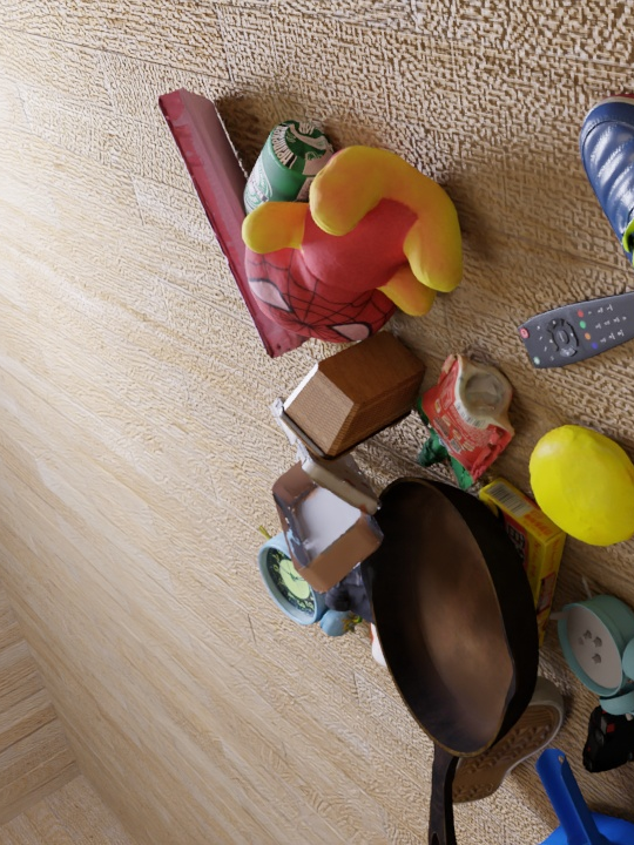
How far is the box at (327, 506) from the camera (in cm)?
94.8
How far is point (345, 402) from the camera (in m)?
0.839
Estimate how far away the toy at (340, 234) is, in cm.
80.0
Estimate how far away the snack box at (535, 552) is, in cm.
88.6
